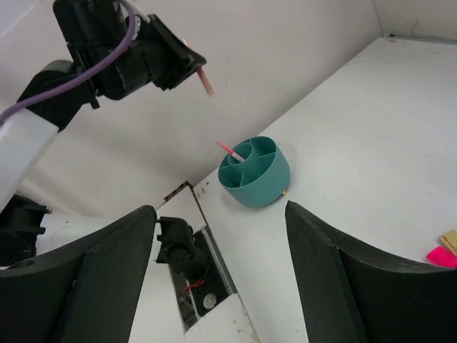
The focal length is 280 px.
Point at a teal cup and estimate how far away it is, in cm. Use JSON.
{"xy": [255, 181], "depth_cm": 55.2}
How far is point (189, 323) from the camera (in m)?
0.547
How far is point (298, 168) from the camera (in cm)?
64.7
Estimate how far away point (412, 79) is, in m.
0.626
